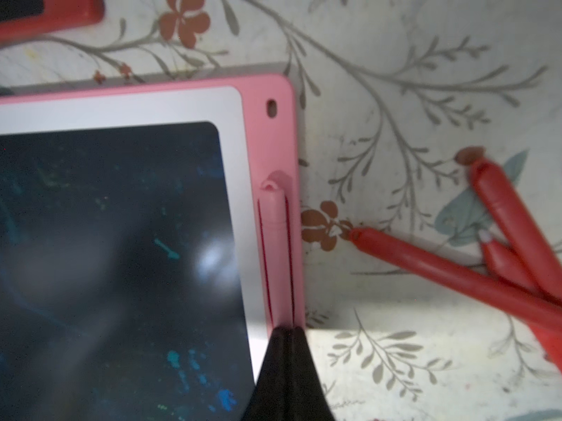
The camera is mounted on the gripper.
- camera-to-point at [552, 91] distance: 6 cm
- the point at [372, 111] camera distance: 7 cm
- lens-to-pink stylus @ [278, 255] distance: 8 cm
